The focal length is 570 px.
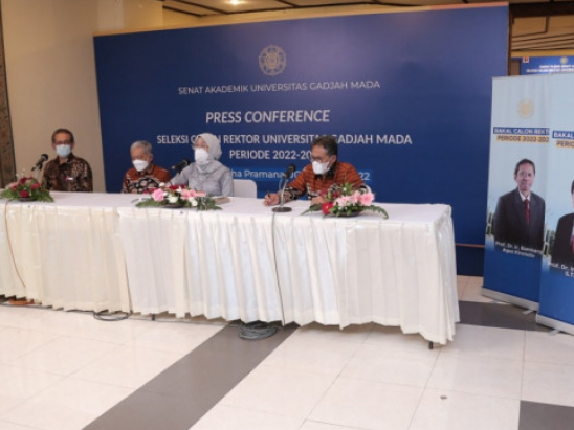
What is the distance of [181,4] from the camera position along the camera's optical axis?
773cm

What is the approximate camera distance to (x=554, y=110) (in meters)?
3.73

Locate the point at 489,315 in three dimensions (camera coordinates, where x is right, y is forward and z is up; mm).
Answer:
(1530, 4248, -759)

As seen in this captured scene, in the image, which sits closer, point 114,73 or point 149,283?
point 149,283

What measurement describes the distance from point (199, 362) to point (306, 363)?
671 millimetres

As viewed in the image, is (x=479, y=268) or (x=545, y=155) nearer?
(x=545, y=155)

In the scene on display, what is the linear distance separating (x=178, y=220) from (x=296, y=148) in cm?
238

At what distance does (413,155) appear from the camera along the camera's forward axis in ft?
18.3

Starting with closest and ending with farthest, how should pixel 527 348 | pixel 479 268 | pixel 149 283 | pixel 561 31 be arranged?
pixel 527 348 → pixel 149 283 → pixel 479 268 → pixel 561 31

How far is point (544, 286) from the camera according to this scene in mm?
3963

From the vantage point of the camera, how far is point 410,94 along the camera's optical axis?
5503 millimetres

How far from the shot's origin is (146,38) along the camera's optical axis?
6.79 meters

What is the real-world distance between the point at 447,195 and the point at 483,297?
1.19m

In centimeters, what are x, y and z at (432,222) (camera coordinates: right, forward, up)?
(88, 342, -4)

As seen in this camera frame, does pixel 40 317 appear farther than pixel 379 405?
Yes

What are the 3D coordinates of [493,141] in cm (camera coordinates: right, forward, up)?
(166, 448, 59)

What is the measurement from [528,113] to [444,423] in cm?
249

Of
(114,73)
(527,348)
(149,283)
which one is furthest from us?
(114,73)

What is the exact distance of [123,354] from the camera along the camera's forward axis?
3.83 m

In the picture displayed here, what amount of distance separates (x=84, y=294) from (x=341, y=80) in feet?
10.4

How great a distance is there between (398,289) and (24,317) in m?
2.92

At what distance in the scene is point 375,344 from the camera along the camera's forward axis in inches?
148

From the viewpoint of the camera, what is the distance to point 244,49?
247 inches
